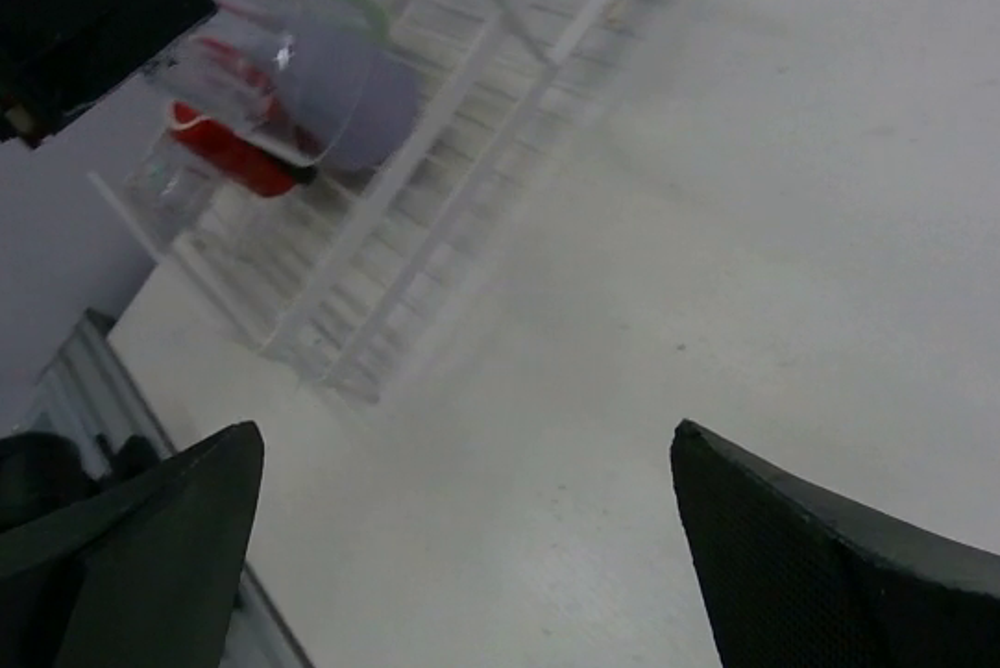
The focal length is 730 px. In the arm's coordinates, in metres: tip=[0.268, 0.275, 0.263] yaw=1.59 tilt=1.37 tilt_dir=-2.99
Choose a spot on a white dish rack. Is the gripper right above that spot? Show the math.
White dish rack: at (501, 13)
Going straight down, the gripper lands at: (749, 569)
Offset right in the image ≈ -0.057 m
Offset up in the image ≈ 0.280 m
Image right, in the arm's axes = (cos(yaw), sin(yaw)) = (cos(1.59), sin(1.59)) = (-0.019, 1.000)
Image up, in the arm's axes = (-sin(yaw), cos(yaw)) = (-1.000, -0.019)
Move = offset right * image right + offset up * image up = -0.057 * (-0.019, 1.000) + 0.280 * (-1.000, -0.019) = (-0.279, -0.062) m
New position = tip + move = (0.268, 0.275) + (-0.279, -0.062) = (-0.011, 0.213) m
Length of the move = sqrt((-0.279)^2 + (-0.062)^2) = 0.286 m
Lined up (within 0.02 m)? 0.286 >= 0.02, so no
